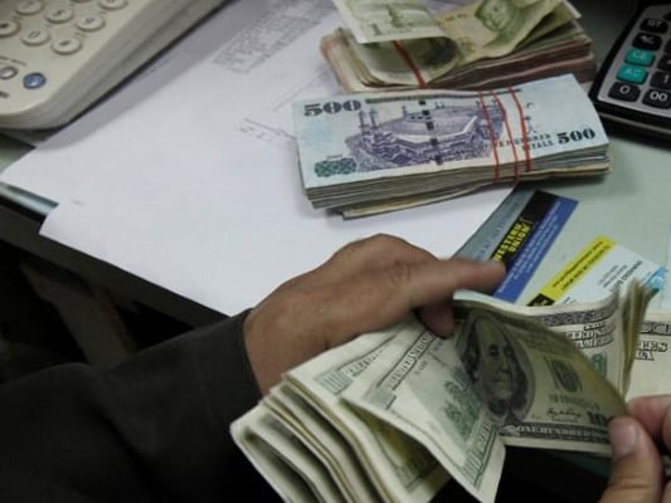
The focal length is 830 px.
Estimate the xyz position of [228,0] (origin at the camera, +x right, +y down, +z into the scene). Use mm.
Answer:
(-109, -256, 849)

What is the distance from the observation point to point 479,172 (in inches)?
23.2

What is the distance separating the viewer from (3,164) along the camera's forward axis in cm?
71

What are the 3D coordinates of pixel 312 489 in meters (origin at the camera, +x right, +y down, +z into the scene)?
(-0.01, 0.12, 0.43)

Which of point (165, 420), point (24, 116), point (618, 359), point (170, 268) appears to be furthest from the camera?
point (24, 116)

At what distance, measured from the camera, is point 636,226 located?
1.83 ft

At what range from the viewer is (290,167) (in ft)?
2.14

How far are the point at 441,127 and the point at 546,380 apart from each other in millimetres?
236

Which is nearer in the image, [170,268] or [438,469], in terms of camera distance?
[438,469]

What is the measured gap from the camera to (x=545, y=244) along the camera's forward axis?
1.83 feet

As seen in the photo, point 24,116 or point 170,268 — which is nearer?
point 170,268

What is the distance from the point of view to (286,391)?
429 mm

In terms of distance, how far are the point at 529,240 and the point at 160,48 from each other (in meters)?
0.42

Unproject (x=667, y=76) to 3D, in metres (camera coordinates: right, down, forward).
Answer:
(0.25, -0.13, 0.61)

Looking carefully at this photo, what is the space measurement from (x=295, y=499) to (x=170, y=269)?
217 mm

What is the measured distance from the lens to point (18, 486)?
0.49m

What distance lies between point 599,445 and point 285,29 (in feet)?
1.72

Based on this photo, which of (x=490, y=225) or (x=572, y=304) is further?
(x=490, y=225)

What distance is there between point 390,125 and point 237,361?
0.75ft

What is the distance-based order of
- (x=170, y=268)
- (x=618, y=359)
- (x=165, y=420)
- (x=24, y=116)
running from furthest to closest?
1. (x=24, y=116)
2. (x=170, y=268)
3. (x=165, y=420)
4. (x=618, y=359)

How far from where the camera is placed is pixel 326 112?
2.13ft

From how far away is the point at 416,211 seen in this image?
60cm

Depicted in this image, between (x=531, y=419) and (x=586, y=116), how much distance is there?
25 centimetres
